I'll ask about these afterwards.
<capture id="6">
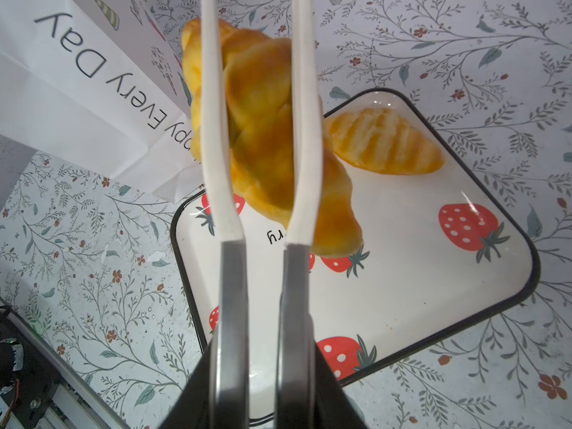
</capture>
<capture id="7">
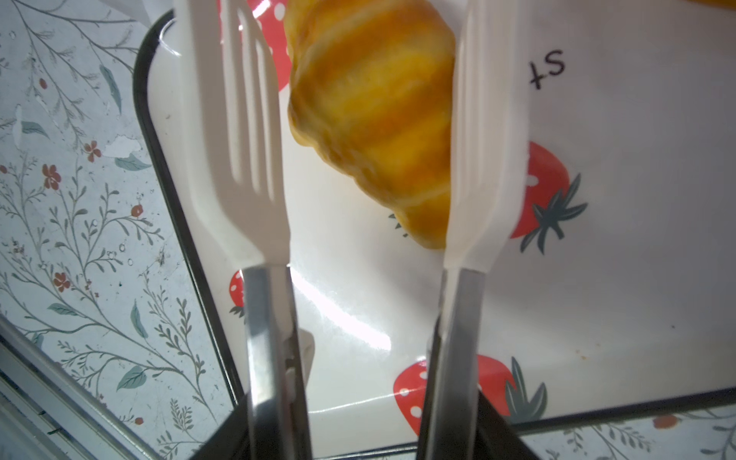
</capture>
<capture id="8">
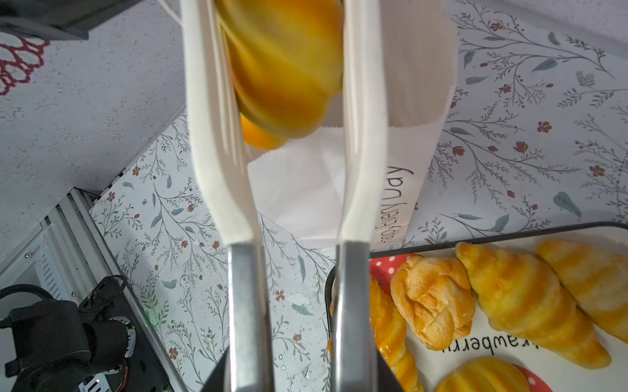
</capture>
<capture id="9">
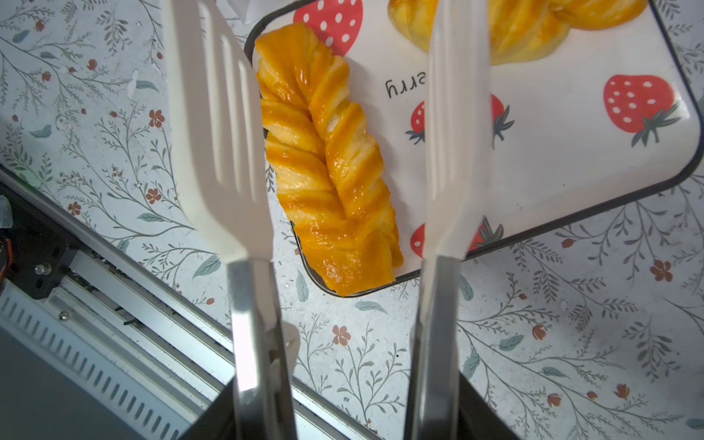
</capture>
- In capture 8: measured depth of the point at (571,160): 35 cm
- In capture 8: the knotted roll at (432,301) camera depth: 30 cm
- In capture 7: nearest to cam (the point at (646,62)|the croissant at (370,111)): The croissant at (370,111)
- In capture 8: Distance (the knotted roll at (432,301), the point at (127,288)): 45 cm
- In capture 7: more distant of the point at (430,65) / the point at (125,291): The point at (125,291)
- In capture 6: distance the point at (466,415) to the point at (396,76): 36 cm
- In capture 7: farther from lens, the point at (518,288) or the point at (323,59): The point at (518,288)
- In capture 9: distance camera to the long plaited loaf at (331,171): 21 cm
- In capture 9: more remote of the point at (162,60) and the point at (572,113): The point at (162,60)
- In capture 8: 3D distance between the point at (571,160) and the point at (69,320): 63 cm
